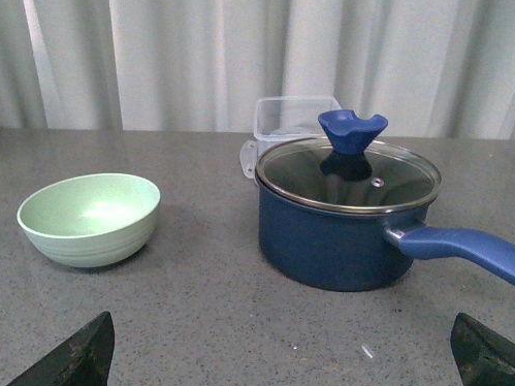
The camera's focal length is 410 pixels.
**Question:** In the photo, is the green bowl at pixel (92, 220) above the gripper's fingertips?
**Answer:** yes

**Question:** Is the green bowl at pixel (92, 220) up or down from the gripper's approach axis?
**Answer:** down

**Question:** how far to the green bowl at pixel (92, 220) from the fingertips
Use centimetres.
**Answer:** 40

